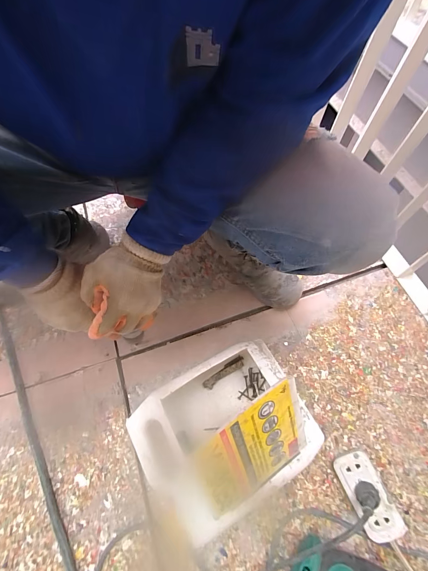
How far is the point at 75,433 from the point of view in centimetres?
48.3

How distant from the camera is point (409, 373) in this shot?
0.548 metres

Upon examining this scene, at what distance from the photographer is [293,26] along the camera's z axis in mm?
167

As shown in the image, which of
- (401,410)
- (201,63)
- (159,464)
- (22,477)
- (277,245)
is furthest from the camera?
(401,410)

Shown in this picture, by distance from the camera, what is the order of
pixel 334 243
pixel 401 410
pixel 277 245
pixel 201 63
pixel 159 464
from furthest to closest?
pixel 401 410, pixel 159 464, pixel 277 245, pixel 334 243, pixel 201 63

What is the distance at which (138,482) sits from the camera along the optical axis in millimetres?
455

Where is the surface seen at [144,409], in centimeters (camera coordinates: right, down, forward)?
(-10.9, 19.4, 43.4)

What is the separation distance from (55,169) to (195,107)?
8.27 inches

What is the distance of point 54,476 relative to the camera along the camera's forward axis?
0.455 meters

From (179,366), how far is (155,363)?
0.048 meters

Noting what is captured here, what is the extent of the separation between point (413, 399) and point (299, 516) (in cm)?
30.2

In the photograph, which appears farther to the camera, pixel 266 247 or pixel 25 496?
pixel 25 496

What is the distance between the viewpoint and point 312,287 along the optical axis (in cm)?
63.7

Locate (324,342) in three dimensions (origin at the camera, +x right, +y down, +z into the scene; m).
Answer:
(0.228, 0.118, 0.572)

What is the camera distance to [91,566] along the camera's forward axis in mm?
406

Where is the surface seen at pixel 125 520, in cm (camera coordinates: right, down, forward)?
(-13.8, 36.7, 43.2)

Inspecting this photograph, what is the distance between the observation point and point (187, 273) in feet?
2.104

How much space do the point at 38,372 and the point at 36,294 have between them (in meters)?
0.262

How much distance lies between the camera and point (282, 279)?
1.878 feet

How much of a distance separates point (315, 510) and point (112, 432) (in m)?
0.362

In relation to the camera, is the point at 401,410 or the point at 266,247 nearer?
the point at 266,247

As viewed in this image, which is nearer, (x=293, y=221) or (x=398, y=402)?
(x=293, y=221)

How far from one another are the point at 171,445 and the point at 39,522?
0.247 m
